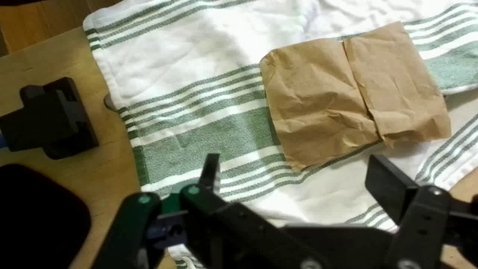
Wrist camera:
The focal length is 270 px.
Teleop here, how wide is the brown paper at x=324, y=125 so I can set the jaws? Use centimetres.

11.4

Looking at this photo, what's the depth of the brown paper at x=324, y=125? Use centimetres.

35.2

